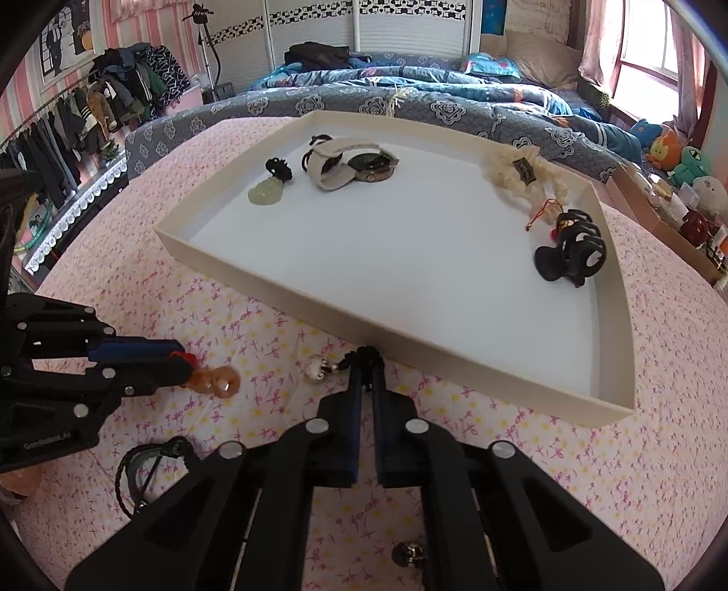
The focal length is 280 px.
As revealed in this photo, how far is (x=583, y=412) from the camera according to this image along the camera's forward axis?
0.329ft

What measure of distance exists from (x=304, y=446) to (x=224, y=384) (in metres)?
0.08

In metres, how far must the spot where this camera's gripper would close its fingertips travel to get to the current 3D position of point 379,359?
0.01

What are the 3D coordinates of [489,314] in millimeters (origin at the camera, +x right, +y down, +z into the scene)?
(75, 10, 155)

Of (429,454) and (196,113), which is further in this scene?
(196,113)

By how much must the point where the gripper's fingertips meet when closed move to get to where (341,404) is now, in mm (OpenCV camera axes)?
(-9, 1, -35)

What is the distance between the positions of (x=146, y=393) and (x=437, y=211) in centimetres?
22.8

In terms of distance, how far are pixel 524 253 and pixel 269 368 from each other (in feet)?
0.62

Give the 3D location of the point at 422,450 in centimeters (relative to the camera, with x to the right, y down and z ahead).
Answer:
(1.7, 4.5, 7.2)

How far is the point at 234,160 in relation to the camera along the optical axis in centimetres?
21.3

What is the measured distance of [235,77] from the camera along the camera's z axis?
2.16 meters

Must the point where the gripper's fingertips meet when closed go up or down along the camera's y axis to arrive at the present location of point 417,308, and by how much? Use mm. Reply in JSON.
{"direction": "up", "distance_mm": 31}

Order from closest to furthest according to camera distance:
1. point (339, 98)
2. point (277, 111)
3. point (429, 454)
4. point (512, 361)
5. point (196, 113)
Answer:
point (429, 454), point (512, 361), point (339, 98), point (277, 111), point (196, 113)

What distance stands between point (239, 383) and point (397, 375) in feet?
0.28

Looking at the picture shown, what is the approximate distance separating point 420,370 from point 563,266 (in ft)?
0.41

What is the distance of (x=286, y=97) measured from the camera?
0.60 m

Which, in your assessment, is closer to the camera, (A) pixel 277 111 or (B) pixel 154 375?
(B) pixel 154 375

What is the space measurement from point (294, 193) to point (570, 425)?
0.27 meters

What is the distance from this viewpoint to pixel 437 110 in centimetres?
51.8

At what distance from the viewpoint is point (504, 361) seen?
13.8cm

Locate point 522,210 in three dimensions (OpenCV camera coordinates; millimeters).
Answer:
(140, -79, 213)

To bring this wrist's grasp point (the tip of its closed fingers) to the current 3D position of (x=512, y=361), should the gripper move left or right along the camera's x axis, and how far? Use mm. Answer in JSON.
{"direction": "right", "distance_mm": 81}

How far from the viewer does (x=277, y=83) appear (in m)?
1.30

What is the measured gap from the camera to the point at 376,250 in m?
0.18

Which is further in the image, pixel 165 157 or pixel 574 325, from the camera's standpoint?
pixel 165 157

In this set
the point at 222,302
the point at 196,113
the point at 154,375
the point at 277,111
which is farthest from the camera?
the point at 196,113

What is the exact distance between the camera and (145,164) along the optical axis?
2.861 feet
